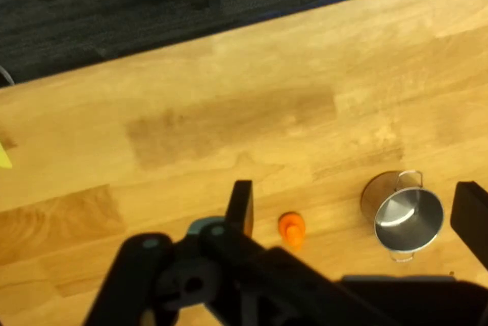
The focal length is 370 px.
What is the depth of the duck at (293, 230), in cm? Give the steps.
Physical size: about 3.9 cm
Opposite edges: (278, 230), (305, 230)
Size in the image = 305 - 278 = 27 px
Distance from the camera = focal length * physical size / size in the image = 370 * 3.9 / 27 = 53.4 cm
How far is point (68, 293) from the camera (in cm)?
54.9
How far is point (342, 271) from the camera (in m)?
0.579
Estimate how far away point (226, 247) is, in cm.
10.6
